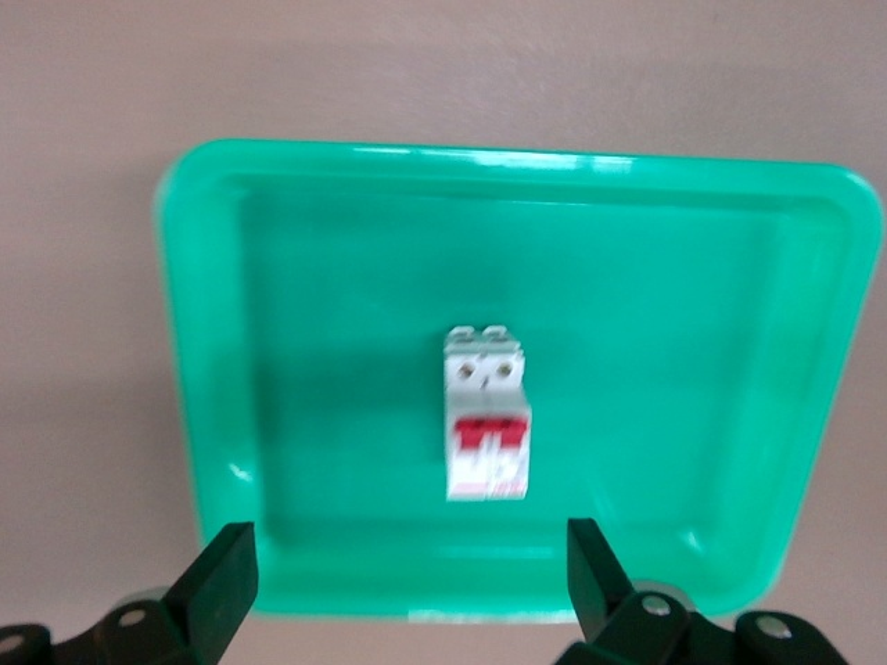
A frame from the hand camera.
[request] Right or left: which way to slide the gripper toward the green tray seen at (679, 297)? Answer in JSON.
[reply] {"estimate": "right"}
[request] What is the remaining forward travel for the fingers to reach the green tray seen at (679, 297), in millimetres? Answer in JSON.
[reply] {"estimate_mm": 129}
